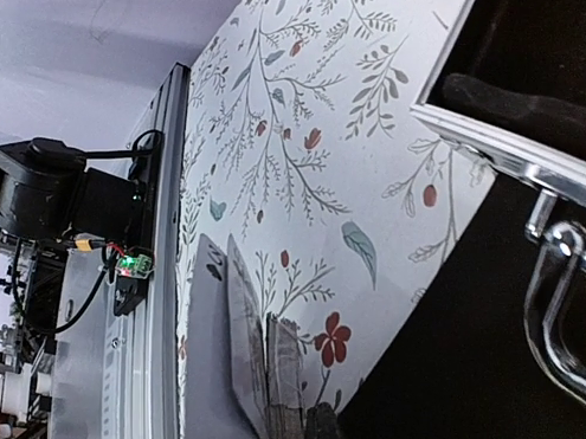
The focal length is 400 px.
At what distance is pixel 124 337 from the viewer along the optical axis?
1.086 feet

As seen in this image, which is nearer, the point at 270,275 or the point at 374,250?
the point at 374,250

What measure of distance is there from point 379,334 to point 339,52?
0.476 ft

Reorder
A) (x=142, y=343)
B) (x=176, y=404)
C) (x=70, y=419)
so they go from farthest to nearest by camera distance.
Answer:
(x=70, y=419) → (x=142, y=343) → (x=176, y=404)

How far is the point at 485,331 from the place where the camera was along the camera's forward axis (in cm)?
10.0

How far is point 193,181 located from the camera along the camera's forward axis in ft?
0.990

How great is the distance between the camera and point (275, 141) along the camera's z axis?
22.4 centimetres

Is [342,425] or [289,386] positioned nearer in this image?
[289,386]

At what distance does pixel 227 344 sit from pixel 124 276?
0.901 feet

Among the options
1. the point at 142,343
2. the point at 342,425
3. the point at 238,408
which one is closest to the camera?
the point at 238,408

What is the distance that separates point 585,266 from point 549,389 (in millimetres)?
37

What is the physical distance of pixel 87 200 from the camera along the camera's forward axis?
330 mm

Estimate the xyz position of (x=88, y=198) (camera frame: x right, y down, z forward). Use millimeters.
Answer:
(-184, -19, 330)

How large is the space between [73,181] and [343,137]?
254mm

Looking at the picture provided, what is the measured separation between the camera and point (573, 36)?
8.9 cm

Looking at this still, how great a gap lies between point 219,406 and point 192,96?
35.3 cm

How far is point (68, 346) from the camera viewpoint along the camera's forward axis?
1.768ft

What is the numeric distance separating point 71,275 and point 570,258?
0.774m

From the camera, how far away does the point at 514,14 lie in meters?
0.094

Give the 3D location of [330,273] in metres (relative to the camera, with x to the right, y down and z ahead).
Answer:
(0.015, 0.022, 0.159)

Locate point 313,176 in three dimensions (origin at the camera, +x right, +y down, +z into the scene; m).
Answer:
(0.009, -0.020, 0.187)

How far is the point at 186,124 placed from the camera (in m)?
0.362

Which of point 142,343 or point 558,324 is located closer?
point 558,324
